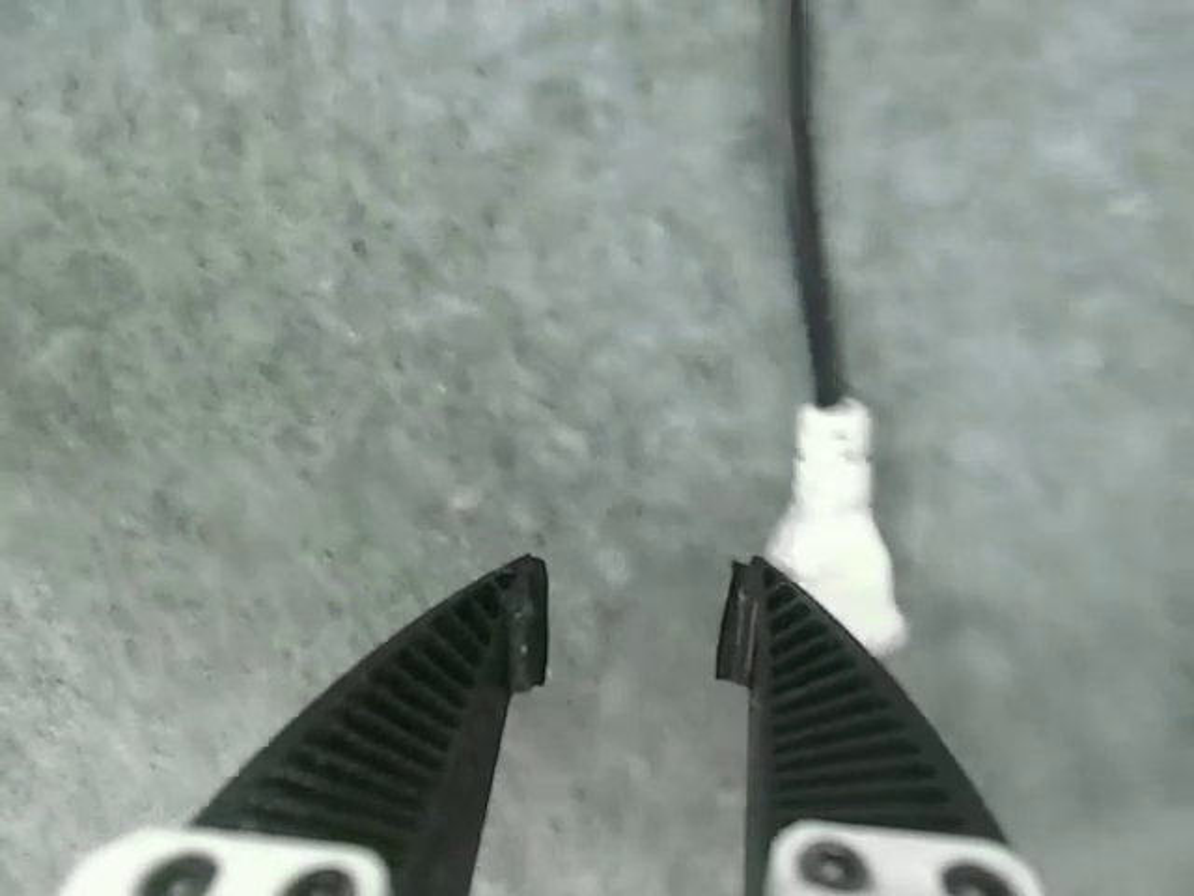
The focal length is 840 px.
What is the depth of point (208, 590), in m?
0.172
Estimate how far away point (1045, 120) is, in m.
0.108
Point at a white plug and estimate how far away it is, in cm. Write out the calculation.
Location: (827, 546)
Edges: (769, 545), (875, 526)
Apparent size = √((875 − 769)² + (545 − 526)²) = 108 px
Physical size ≈ 1.7 cm
Depth = focal length × physical size ÷ apparent size = 840 × 1.7 ÷ 108 = 13.2 cm
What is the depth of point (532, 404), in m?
0.140
